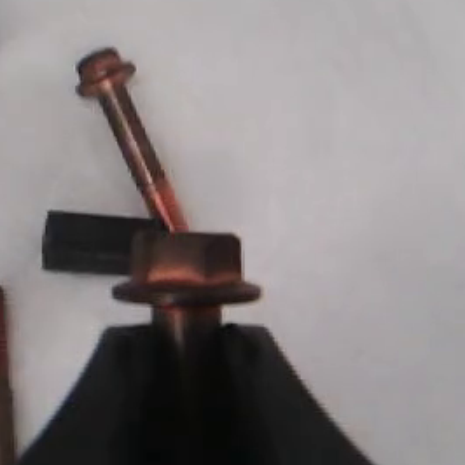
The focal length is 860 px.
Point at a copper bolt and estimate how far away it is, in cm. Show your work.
Position in the image: (102, 74)
Endpoints: (97, 53), (150, 212)
Size in pixels = sqrt((150 - 97)^2 + (212 - 53)^2) = 168 px
Actual size: about 4.9 cm
Depth = focal length * actual size / size in pixels = 860 * 4.9 / 168 = 25.1 cm
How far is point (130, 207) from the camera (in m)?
0.256
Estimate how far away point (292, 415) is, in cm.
9.0
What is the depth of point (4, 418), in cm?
22.7
